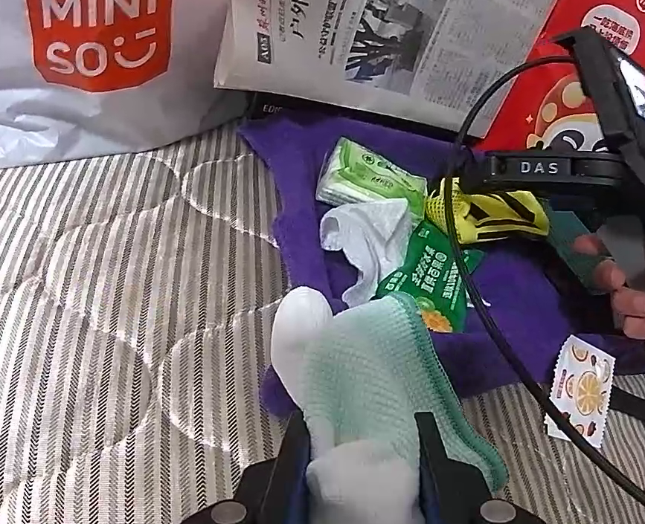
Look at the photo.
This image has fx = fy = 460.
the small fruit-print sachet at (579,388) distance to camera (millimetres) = 244
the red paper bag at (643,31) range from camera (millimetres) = 318
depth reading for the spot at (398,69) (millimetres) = 340
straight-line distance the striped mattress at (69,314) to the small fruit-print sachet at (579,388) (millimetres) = 299
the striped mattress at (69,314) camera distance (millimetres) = 213
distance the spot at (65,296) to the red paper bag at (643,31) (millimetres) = 512
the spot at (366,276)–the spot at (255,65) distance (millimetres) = 145
